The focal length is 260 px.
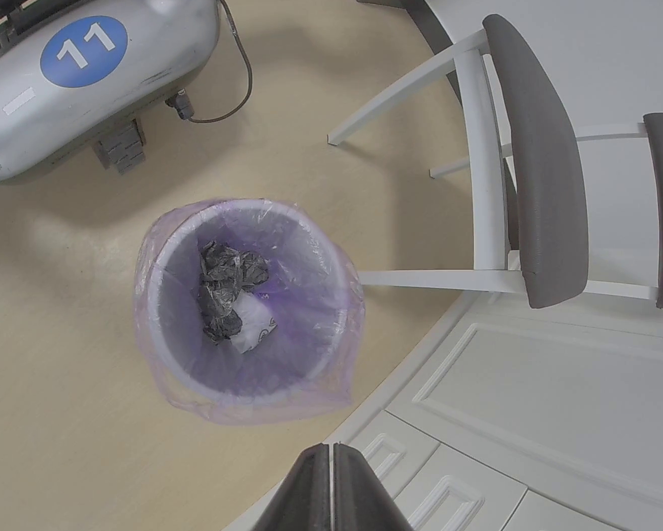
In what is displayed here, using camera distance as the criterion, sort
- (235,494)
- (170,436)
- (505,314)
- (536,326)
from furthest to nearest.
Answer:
(505,314), (536,326), (235,494), (170,436)

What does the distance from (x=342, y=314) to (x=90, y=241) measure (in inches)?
17.44

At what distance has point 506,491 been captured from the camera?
263 millimetres

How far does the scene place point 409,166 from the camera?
0.76 meters

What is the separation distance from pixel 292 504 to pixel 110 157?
0.46 metres

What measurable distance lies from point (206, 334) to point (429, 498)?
1.473ft

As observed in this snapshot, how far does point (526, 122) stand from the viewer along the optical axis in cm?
23.0

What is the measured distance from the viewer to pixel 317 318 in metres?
0.33

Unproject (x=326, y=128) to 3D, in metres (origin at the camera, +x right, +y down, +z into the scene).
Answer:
(-0.010, -0.332, 0.614)

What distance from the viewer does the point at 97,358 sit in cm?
34.0

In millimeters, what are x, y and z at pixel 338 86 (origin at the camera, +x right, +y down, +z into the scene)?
(19, -476, 640)

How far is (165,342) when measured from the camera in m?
0.22

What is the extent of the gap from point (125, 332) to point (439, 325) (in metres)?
0.80

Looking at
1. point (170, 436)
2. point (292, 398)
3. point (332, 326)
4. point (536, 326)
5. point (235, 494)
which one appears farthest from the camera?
point (536, 326)

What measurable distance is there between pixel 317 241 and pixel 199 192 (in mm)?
292

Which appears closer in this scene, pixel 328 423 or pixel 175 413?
pixel 175 413

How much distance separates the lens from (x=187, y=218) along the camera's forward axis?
242 mm

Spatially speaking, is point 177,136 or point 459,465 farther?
point 177,136

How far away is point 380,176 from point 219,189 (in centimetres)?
41.2

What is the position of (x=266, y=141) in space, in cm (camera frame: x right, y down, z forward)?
(-13.5, -26.6, 53.4)

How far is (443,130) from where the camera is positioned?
0.87 metres

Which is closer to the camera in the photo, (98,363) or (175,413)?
(98,363)

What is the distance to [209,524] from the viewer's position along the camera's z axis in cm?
38.8
